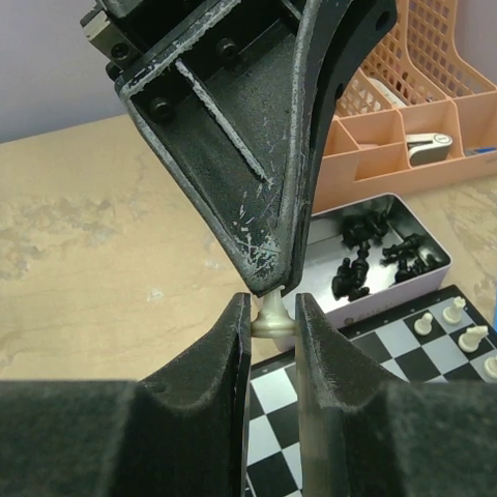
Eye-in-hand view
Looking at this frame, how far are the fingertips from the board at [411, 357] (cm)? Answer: 30.0
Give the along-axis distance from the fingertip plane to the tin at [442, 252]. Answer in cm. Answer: 20.7
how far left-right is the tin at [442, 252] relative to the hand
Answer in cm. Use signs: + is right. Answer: 16.9
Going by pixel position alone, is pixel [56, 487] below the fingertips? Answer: yes
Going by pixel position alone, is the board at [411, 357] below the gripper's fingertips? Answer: yes
